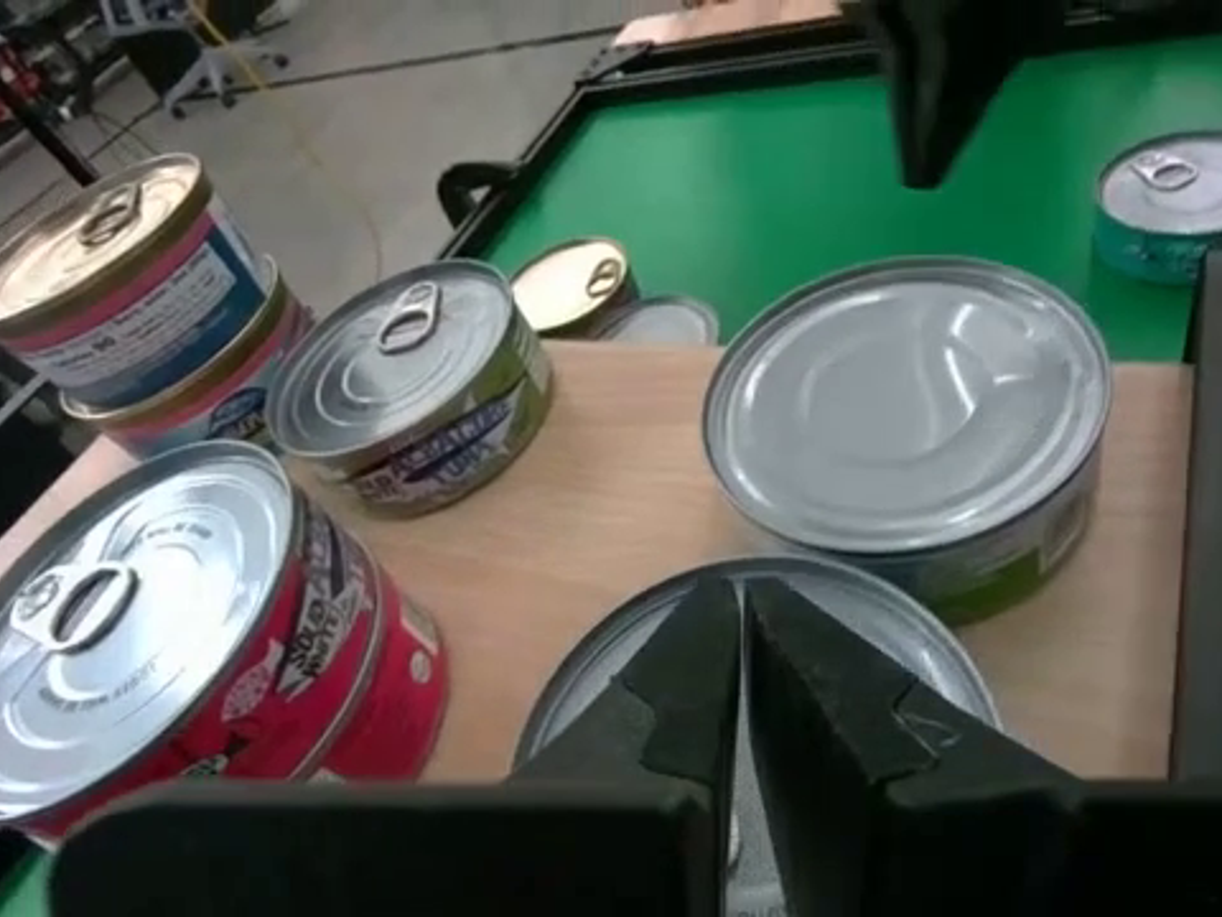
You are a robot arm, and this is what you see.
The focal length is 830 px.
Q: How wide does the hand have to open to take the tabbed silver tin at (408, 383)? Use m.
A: 0.08 m
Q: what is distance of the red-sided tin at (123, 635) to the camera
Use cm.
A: 17 cm
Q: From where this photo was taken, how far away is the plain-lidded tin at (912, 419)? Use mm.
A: 168 mm
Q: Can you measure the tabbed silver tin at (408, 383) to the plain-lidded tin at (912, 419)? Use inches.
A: 6 in
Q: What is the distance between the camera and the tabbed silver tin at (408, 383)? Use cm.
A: 25 cm
